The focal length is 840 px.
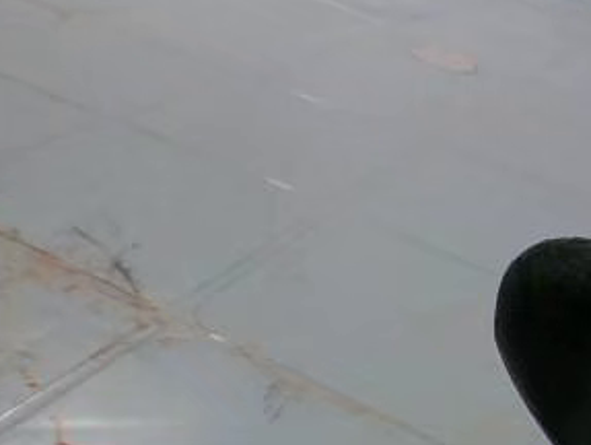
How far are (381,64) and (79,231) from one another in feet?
1.026

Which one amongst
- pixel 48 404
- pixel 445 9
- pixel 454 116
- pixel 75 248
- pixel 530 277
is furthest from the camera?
pixel 445 9

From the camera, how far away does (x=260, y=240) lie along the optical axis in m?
0.313

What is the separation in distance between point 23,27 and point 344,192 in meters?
0.218

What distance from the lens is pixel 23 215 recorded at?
0.938ft

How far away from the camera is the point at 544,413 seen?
100 mm

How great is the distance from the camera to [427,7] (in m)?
0.737

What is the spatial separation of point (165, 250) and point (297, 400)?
0.257 ft

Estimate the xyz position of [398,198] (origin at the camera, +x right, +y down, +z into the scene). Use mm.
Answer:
(44, -11, 374)

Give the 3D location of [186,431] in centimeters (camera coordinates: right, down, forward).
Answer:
(-2.8, 5.4, 21.8)

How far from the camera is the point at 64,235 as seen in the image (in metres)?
0.281

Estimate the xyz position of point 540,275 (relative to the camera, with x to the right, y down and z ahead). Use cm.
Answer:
(2.8, 0.6, 10.0)

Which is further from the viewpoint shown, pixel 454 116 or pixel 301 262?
pixel 454 116

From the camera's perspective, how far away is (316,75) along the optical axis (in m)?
0.501

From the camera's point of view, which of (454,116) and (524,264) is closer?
(524,264)

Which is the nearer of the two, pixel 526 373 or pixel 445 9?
pixel 526 373

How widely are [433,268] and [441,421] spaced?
3.46 inches

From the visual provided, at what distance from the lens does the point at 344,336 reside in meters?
0.274

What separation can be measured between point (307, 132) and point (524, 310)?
1.051 feet

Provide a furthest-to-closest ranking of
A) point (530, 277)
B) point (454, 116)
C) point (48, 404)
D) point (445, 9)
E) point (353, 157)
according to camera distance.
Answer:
point (445, 9) → point (454, 116) → point (353, 157) → point (48, 404) → point (530, 277)

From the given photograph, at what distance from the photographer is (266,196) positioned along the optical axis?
345 millimetres

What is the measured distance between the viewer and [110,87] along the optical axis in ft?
1.339

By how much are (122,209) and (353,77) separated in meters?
0.242
